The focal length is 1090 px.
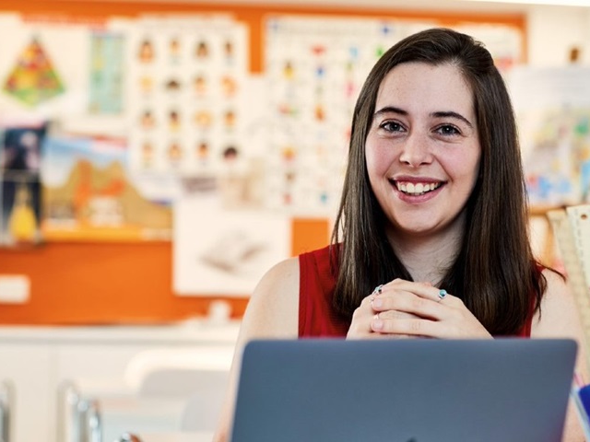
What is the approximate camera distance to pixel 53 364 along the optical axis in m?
4.89

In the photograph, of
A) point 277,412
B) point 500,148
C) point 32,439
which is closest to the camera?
point 277,412

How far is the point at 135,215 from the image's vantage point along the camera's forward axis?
5453mm

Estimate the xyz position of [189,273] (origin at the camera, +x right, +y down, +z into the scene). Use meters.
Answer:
(-0.52, 0.26, 5.42)

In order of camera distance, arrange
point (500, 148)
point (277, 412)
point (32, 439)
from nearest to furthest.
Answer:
point (277, 412)
point (500, 148)
point (32, 439)

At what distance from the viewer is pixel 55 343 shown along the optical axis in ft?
16.1

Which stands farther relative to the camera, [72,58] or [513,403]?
[72,58]

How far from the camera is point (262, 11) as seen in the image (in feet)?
18.3

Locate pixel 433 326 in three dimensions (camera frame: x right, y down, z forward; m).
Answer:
(0.18, 0.14, 1.42)

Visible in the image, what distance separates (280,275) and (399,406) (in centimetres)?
84

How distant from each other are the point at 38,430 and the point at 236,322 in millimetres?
1040

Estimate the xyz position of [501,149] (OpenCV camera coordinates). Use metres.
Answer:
(0.35, -0.12, 1.85)

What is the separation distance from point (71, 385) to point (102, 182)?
211 centimetres

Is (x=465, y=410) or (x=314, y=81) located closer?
(x=465, y=410)

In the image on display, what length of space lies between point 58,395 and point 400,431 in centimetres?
374

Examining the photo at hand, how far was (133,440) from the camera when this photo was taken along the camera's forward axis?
1659 mm

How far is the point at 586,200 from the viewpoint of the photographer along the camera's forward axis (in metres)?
4.21

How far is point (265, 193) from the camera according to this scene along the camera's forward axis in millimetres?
5573

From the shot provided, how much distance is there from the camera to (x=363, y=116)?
6.20ft

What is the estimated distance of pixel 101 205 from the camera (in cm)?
546

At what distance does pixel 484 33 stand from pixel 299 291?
4.06 meters

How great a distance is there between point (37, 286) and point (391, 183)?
12.7 ft

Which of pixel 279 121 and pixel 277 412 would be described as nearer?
pixel 277 412
